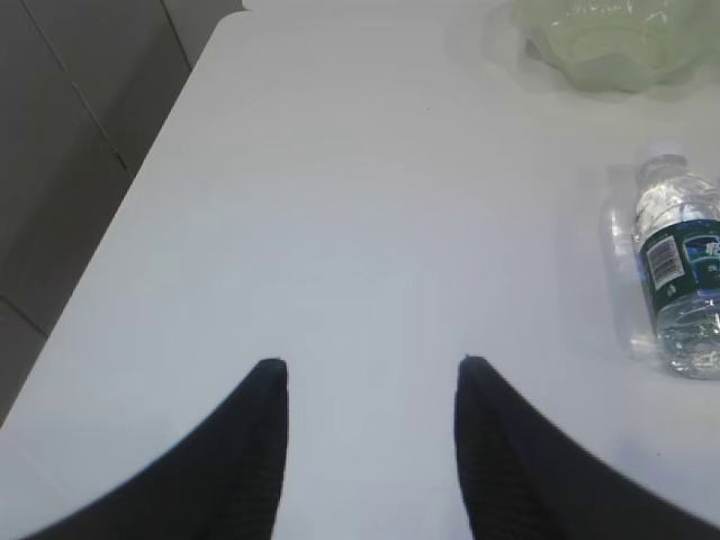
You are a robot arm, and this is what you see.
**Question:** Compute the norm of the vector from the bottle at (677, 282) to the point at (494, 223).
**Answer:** 142 mm.

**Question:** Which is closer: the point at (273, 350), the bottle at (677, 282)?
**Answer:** The bottle at (677, 282).

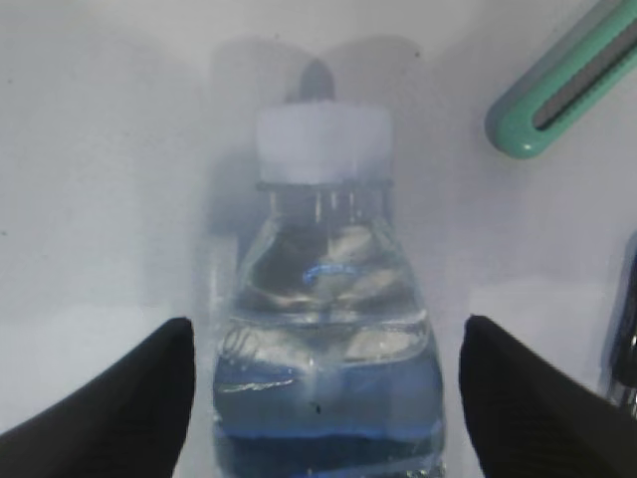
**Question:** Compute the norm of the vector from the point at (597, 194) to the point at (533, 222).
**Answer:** 21 mm.

